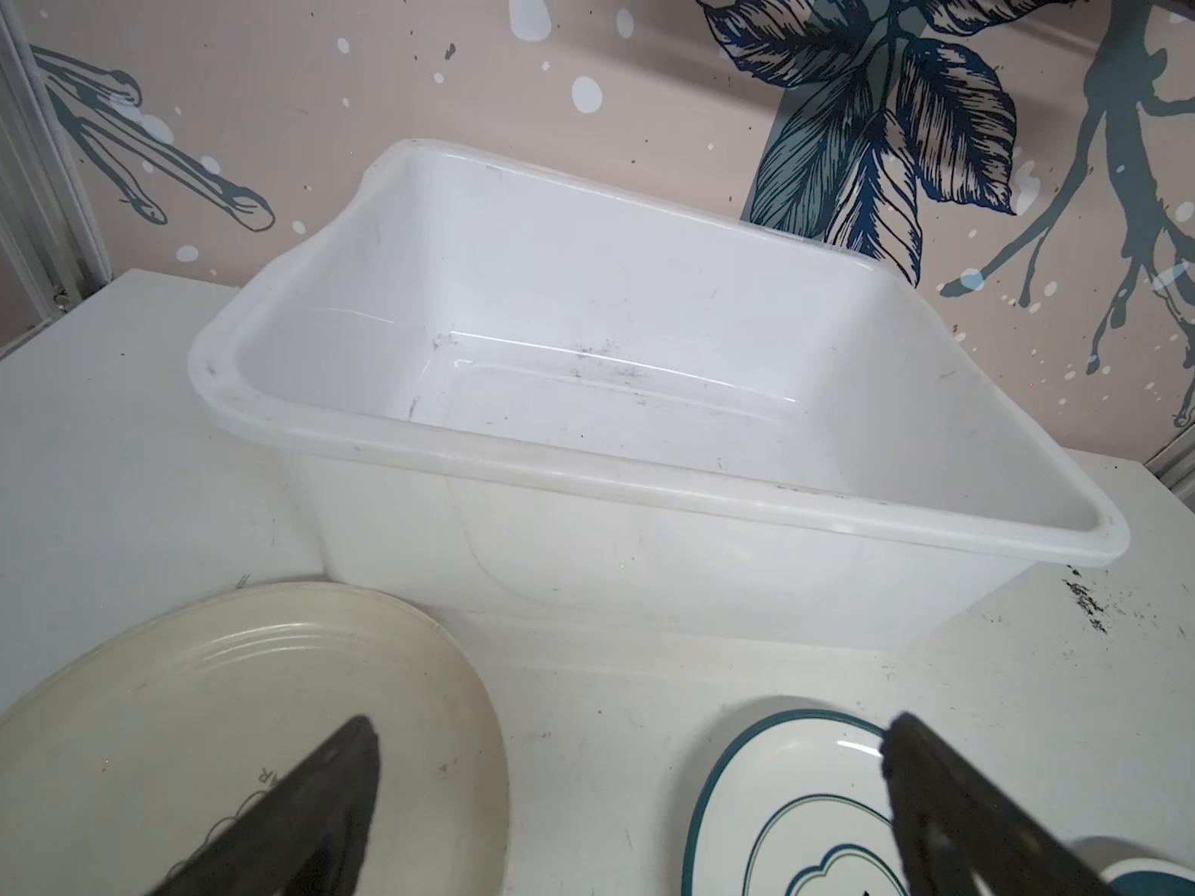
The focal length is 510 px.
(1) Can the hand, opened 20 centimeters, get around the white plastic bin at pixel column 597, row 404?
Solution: nope
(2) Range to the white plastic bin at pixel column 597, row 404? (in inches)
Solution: 17.8
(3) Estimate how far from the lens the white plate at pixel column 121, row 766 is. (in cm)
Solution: 20.6
